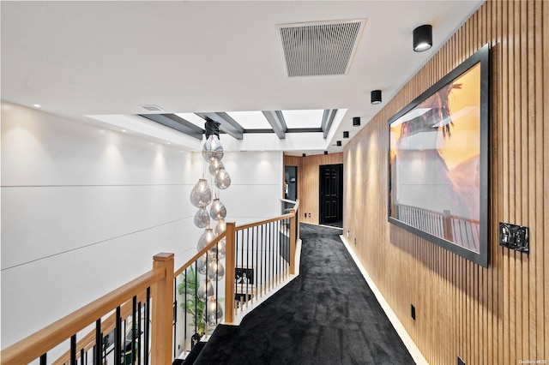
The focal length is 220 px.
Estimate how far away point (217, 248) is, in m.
3.478
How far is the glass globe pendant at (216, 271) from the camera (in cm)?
368.8
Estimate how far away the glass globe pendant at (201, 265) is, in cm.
399.2
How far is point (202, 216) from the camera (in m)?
4.215
